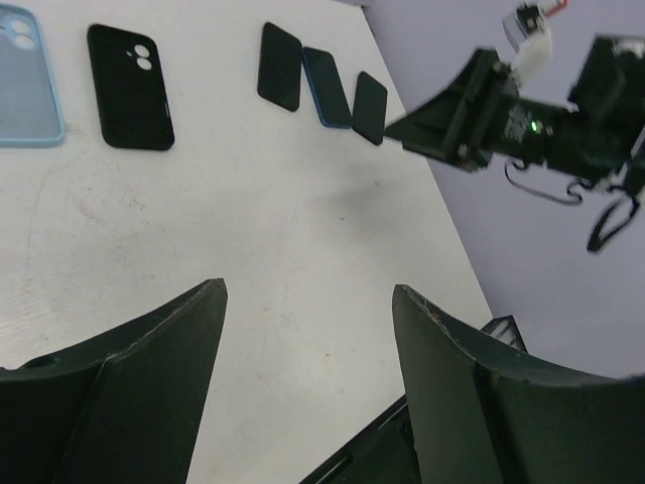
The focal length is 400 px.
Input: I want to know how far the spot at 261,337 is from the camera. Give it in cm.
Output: 46.2
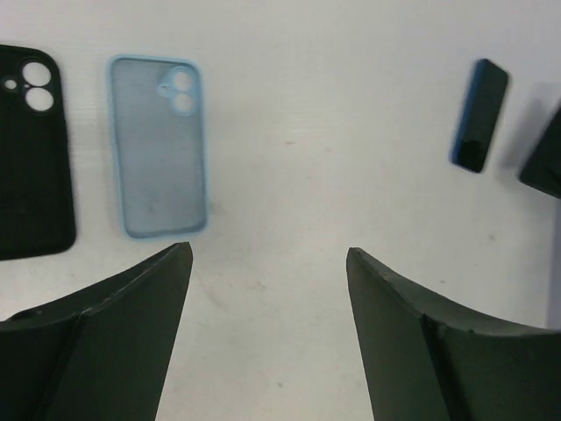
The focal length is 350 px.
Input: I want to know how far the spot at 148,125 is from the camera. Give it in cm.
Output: 28.9
